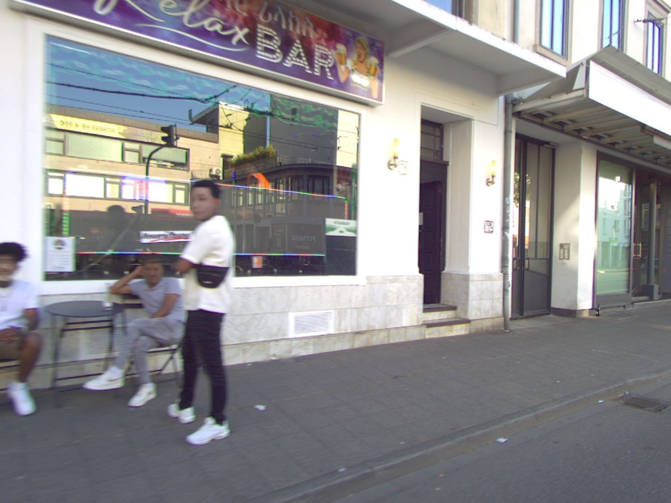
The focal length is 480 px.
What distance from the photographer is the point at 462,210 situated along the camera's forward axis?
25.8 feet

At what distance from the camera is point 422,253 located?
334 inches

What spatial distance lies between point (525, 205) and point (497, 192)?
3.21 metres

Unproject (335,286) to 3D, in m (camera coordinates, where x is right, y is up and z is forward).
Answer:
(0.01, -0.43, 6.12)

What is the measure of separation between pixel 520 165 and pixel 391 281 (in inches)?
184

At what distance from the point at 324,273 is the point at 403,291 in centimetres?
134

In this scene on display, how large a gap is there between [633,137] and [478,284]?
19.3ft

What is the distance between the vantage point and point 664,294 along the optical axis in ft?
43.4

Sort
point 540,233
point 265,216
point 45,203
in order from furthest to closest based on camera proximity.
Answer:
point 540,233 → point 265,216 → point 45,203

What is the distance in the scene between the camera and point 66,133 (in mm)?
9049

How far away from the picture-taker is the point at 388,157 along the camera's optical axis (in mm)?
6656

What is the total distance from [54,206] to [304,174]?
14.9ft

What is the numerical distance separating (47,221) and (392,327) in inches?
169

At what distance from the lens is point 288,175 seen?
8.88 metres

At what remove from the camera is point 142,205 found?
15.8ft

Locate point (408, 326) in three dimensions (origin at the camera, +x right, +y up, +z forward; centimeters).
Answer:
(105, -103, 676)

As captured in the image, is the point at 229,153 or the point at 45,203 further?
the point at 229,153

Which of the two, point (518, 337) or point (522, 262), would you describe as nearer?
point (518, 337)

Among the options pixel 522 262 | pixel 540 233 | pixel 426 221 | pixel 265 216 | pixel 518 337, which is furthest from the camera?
pixel 540 233

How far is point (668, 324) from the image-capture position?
9.22 m

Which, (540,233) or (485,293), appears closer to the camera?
(485,293)

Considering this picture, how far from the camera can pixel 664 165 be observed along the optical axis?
1207 centimetres

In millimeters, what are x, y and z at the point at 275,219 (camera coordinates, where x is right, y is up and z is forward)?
(-707, 369, 5708)
